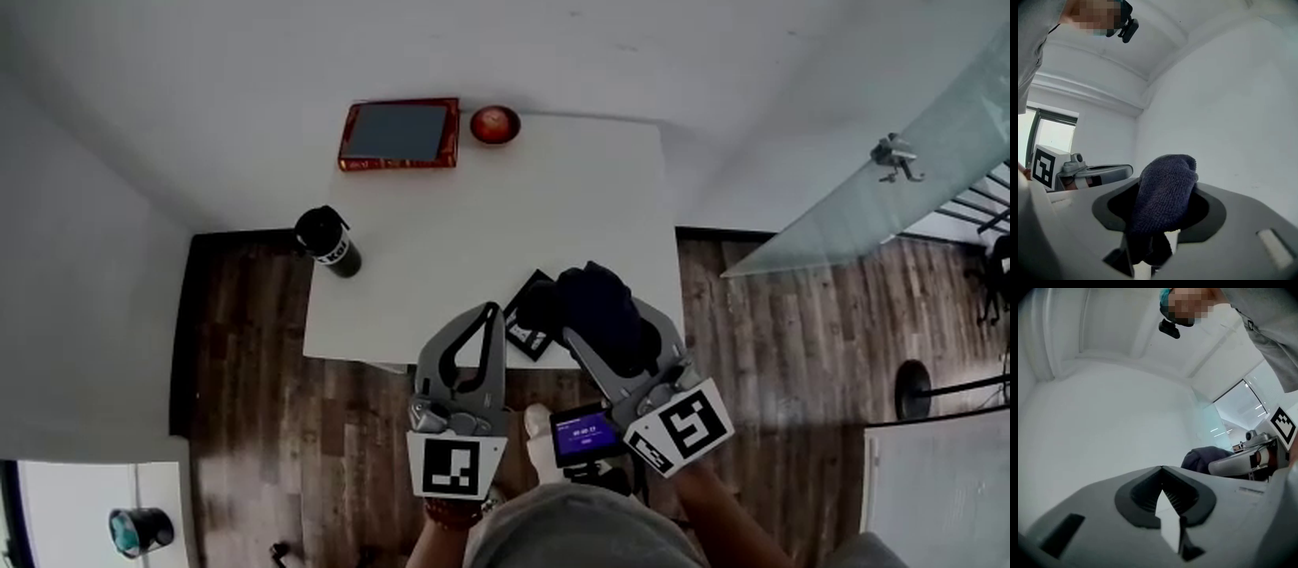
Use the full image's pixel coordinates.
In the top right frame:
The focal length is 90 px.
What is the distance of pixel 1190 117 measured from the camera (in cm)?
78.9

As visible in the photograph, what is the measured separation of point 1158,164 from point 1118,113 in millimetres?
1666

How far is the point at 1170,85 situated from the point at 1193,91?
458 mm

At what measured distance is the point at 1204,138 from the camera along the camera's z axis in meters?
0.654

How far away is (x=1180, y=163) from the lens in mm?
89

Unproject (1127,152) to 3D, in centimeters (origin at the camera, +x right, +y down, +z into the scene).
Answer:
(-55.3, 24.1, 152.4)

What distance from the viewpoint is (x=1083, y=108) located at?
3.670ft

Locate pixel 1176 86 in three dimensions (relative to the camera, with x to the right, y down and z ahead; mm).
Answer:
(244, -695, 1005)

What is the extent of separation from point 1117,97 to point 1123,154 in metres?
0.964

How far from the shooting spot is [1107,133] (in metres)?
1.349

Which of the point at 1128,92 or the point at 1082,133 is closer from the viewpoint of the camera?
the point at 1082,133

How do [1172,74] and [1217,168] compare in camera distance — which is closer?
[1217,168]

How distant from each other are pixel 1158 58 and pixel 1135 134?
5.544 ft

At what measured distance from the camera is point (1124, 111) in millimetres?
1516

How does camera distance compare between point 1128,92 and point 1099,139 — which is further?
point 1128,92

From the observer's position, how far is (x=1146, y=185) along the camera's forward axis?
0.076m

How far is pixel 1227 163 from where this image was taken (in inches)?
19.08
